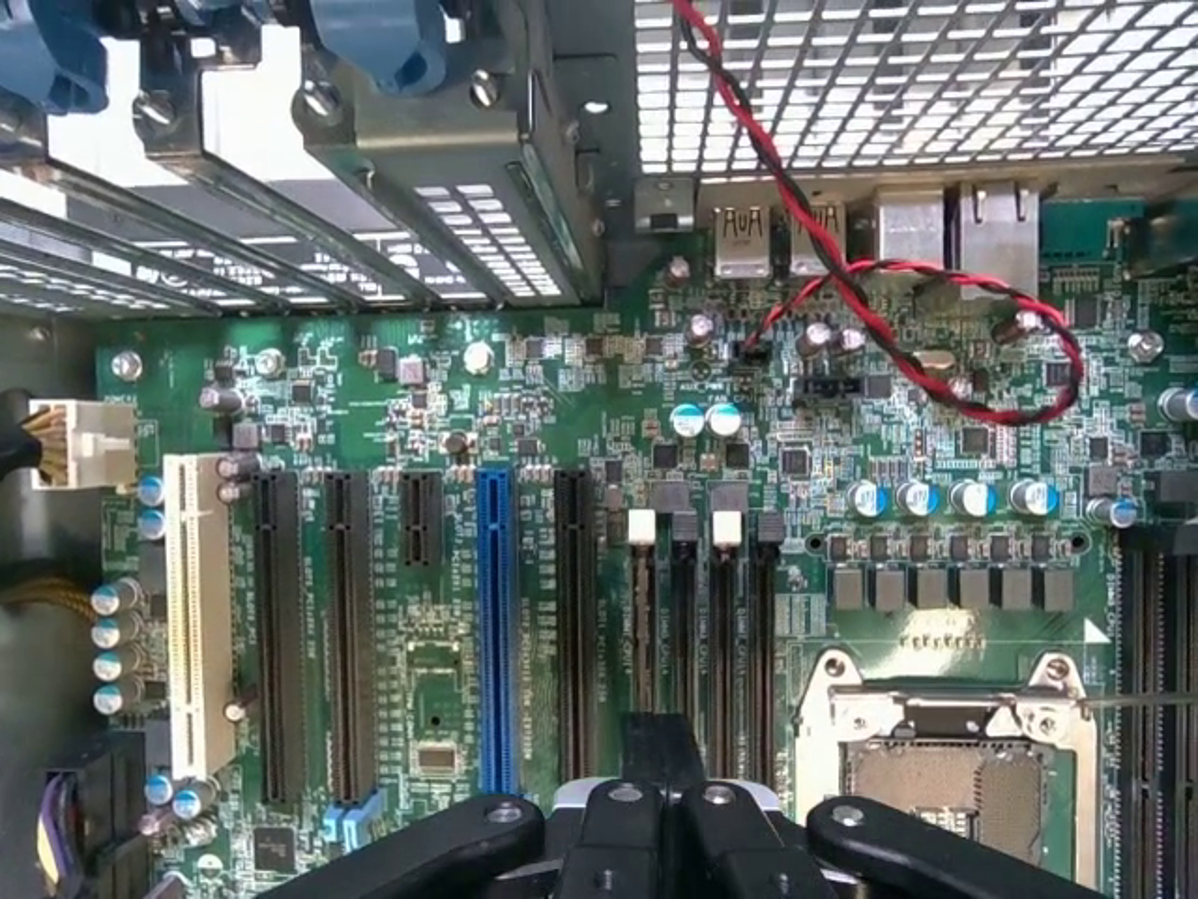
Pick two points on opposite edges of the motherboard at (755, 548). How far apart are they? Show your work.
True size ≈ 27.8 cm
Edges: (103, 551), (1140, 547)
Size in the image = √((1140 − 103)² + (551 − 547)²) = 1037 px
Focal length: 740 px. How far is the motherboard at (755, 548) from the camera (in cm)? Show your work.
Distance from the camera = focal length × true size ÷ size in the image = 740 × 27.8 ÷ 1037 = 19.8 cm
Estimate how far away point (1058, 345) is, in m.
0.187
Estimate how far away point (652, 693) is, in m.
0.196
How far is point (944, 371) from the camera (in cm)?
18.8
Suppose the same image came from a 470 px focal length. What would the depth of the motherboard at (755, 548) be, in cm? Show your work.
Distance from the camera = focal length × true size ÷ size in the image = 470 × 27.8 ÷ 1037 = 12.6 cm
